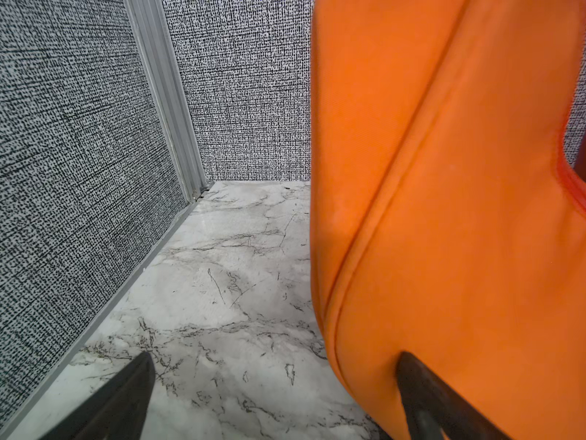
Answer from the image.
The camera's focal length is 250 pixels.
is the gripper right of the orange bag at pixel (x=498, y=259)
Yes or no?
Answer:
No
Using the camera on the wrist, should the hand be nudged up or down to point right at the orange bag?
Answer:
Up
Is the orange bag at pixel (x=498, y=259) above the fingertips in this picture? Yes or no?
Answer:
Yes
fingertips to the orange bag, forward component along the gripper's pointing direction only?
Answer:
0.8 inches
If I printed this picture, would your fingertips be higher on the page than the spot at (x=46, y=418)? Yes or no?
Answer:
Yes
